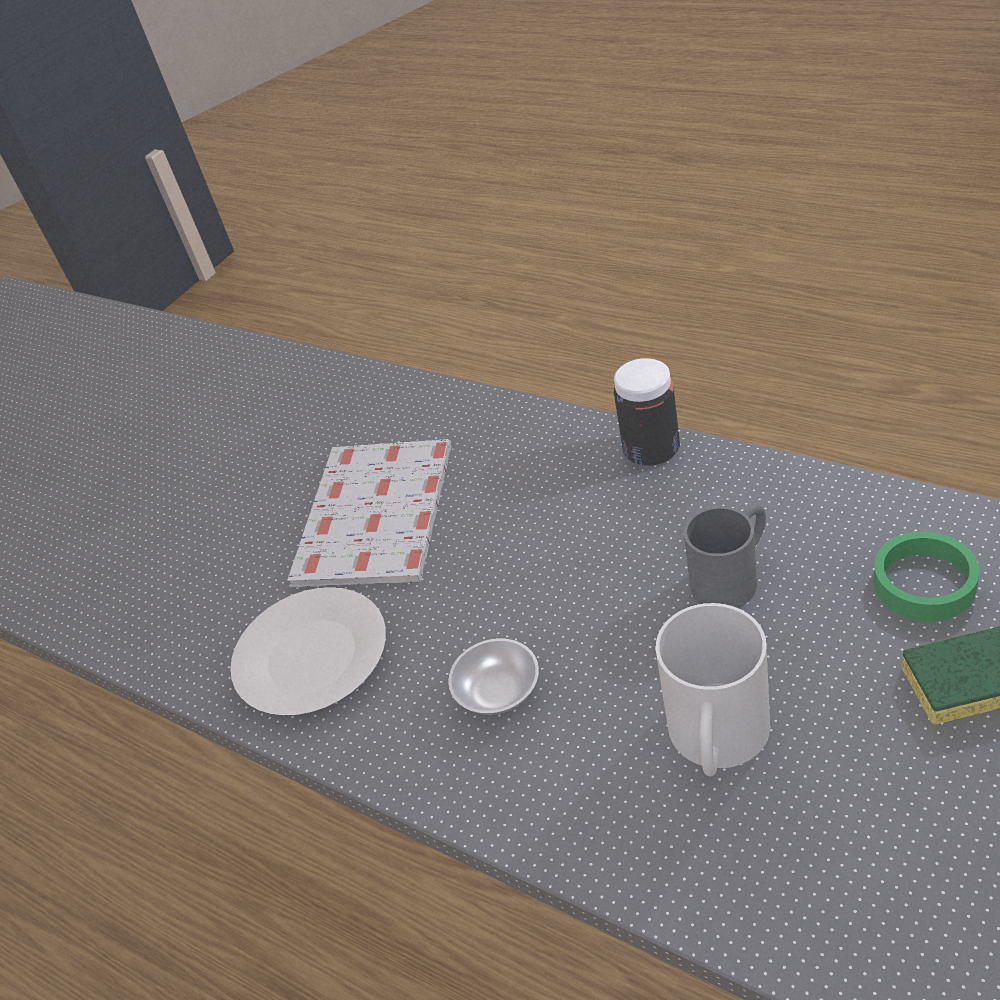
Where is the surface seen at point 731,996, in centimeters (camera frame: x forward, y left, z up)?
(152.8, -32.0, -68.6)

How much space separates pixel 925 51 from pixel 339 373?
108.61 inches

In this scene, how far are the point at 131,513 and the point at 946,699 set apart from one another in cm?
95.6

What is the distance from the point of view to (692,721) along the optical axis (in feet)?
3.030

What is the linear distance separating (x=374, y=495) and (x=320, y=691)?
0.907 feet

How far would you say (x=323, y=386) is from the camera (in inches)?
58.67

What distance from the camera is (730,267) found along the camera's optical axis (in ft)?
9.180

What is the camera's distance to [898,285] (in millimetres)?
2610

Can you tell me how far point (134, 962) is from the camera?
173.9cm

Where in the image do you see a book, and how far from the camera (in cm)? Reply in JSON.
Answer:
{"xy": [372, 515], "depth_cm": 126.7}

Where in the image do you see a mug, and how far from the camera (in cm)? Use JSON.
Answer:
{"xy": [724, 569], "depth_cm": 104.3}

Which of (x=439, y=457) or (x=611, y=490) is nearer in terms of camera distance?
(x=611, y=490)

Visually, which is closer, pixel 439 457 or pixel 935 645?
pixel 935 645

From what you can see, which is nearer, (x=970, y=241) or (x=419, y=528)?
(x=419, y=528)

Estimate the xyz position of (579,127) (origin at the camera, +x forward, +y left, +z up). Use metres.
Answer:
(3.524, -0.253, 1.188)

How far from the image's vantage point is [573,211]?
3.152 m

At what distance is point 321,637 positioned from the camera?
3.794 feet

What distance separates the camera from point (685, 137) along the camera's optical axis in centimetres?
333.9

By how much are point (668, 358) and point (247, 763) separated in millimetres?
1312
